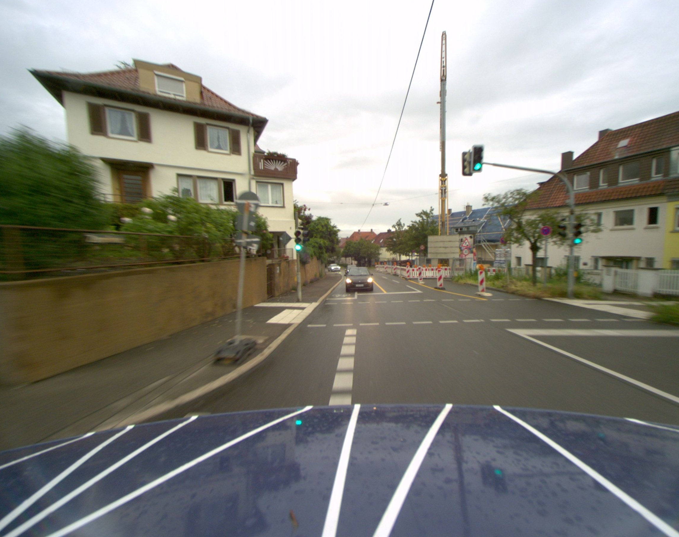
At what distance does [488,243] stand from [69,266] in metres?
40.0

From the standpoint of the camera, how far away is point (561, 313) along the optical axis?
8386 millimetres

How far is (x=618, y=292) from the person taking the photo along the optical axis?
11.9 meters

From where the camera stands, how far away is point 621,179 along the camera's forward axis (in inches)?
654

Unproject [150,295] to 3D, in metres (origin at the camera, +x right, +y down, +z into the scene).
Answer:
(-3.61, 0.51, 5.48)

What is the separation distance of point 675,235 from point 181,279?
2407 cm

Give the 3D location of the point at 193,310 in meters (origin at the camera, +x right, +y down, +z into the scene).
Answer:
(-3.48, 1.00, 6.83)

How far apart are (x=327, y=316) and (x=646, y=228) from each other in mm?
20337

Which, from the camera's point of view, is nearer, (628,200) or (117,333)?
(117,333)

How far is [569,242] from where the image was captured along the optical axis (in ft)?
37.8

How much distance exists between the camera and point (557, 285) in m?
12.5

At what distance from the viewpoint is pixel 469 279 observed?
19637 millimetres

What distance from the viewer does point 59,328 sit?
12.9 ft

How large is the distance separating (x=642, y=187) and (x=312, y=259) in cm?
2348

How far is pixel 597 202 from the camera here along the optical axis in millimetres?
16995

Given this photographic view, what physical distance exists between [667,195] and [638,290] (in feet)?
27.1

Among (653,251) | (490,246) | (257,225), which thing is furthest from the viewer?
(490,246)

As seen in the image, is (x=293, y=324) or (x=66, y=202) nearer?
(x=66, y=202)

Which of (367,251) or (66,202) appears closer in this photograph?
(66,202)

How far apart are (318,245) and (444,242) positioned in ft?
42.7

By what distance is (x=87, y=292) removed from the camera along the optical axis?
4.30m

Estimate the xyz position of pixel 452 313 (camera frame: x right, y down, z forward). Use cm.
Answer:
(376, 150, 874)

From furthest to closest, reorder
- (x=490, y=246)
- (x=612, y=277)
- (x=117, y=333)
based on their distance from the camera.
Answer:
(x=490, y=246)
(x=612, y=277)
(x=117, y=333)
